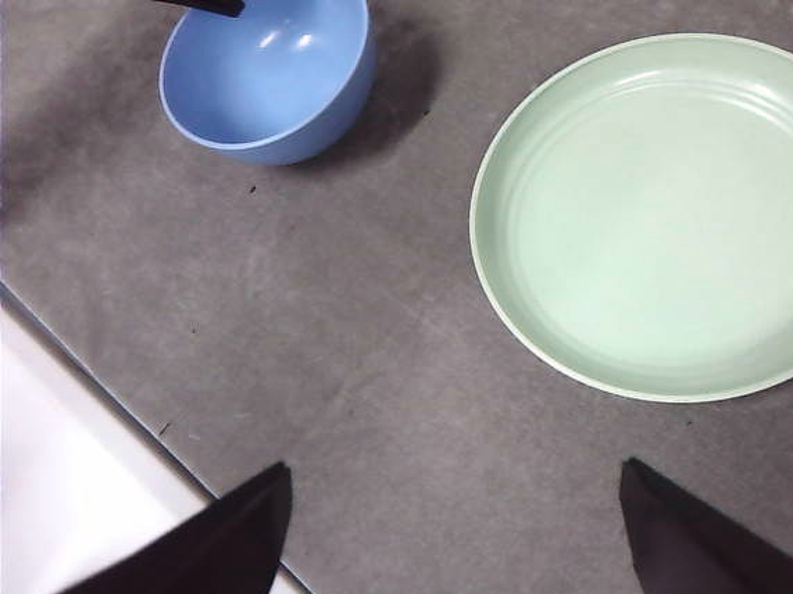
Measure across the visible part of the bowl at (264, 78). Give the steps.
Actual size ≈ 12.6 cm
Edges: (159, 83), (371, 83)
Size in pixels = 371 - 159 = 212 px
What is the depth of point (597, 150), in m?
0.350
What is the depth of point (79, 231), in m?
0.428
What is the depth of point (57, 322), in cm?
40.7
